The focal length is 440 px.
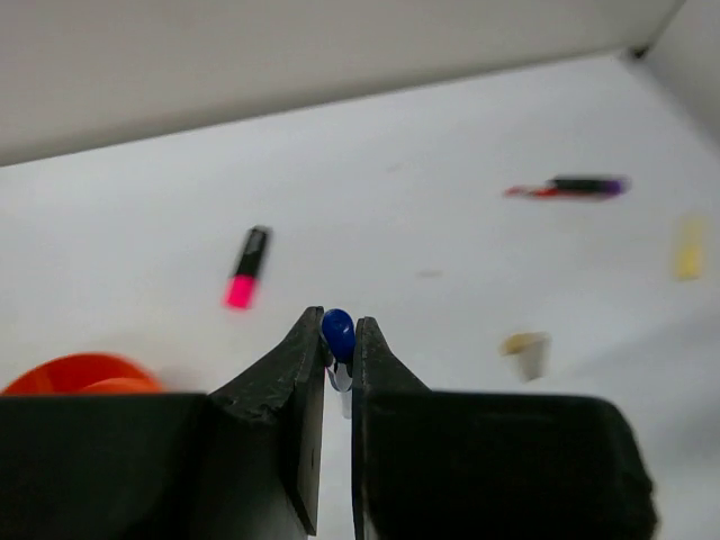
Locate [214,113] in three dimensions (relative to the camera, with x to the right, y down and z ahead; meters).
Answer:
(-0.202, -0.223, 0.610)

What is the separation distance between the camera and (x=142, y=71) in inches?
20.54

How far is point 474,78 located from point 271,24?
13.81 inches

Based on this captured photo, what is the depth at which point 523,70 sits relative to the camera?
746 millimetres

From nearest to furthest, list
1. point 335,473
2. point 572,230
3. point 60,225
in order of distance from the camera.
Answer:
point 335,473 → point 60,225 → point 572,230

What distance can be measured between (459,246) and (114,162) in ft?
1.493

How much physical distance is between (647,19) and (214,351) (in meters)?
0.898

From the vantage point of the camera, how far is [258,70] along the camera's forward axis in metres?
0.579

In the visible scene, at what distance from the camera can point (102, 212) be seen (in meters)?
0.528

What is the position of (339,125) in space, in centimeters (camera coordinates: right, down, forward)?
(-3.0, -21.4, 63.7)

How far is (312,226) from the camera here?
54.9 cm

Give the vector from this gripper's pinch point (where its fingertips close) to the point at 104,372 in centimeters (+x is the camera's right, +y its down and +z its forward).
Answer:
(-22.1, 7.1, 24.0)

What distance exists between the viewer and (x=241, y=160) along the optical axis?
23.13 inches

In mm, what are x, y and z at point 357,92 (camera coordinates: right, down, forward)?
(-4, -278, 675)

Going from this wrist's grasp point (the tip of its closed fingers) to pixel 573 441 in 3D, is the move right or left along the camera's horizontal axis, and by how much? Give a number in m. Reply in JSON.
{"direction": "right", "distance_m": 0.022}

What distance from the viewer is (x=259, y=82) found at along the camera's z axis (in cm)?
59.5

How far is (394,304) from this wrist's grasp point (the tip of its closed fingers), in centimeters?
36.3

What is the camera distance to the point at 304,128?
2.055ft

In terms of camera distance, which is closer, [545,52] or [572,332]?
[572,332]

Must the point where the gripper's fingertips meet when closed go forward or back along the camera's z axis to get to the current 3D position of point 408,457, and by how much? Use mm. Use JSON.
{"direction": "back", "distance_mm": 115}

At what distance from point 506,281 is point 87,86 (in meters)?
0.550

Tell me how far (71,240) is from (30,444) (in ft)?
1.865

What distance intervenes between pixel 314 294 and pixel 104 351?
0.225 m

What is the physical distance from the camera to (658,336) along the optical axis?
52.3cm

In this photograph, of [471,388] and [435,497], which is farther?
[471,388]

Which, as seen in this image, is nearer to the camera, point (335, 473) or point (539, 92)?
point (335, 473)

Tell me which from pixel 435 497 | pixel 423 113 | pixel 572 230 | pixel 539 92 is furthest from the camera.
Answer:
pixel 539 92
